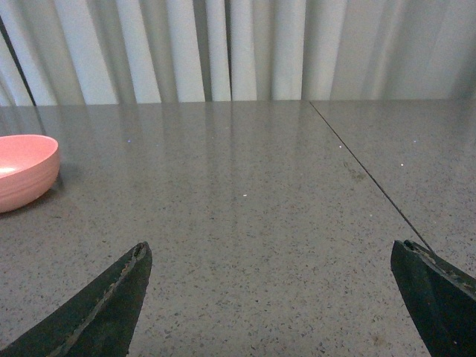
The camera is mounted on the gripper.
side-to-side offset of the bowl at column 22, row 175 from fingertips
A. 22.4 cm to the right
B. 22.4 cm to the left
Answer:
B. 22.4 cm to the left
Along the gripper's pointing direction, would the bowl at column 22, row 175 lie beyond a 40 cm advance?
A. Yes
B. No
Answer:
B. No
